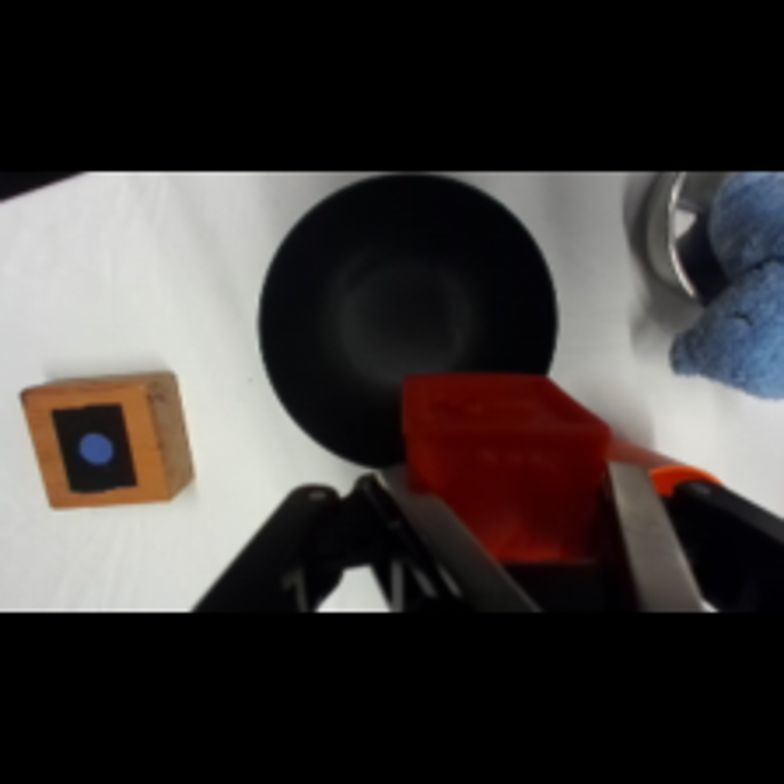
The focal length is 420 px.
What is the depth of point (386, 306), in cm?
30.3
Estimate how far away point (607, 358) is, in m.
0.32
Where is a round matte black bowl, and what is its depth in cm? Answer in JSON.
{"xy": [386, 281], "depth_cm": 29.9}
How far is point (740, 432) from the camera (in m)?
0.33
